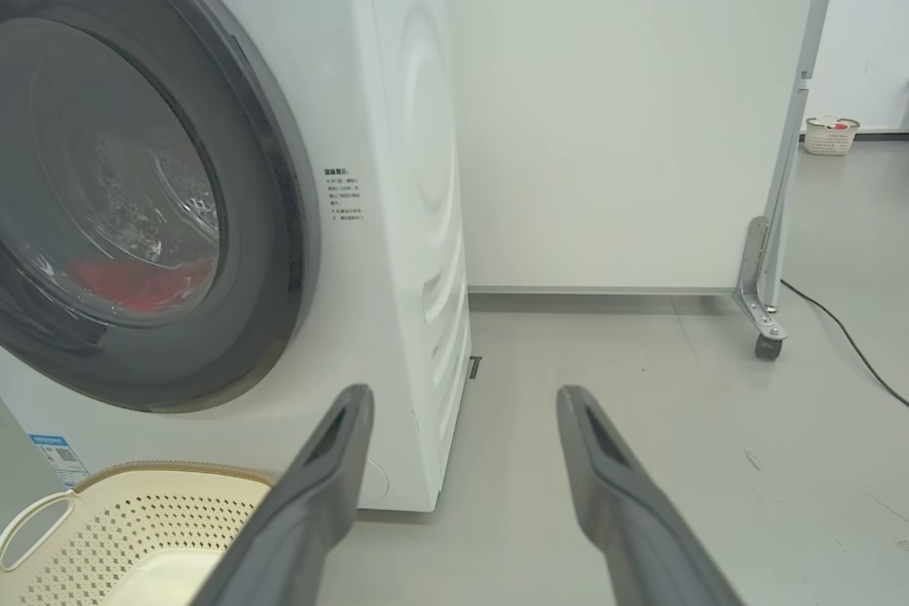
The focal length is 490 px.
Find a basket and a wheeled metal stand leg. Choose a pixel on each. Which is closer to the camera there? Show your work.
Basket: at (84, 603), depth ≈ 52.9 cm
Wheeled metal stand leg: at (771, 336), depth ≈ 85.3 cm
Depths: 52.9 < 85.3
Answer: basket
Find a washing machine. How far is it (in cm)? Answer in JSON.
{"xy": [160, 162], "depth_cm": 45.7}
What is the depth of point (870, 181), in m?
1.688
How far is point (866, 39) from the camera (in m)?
1.962
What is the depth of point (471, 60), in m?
0.816
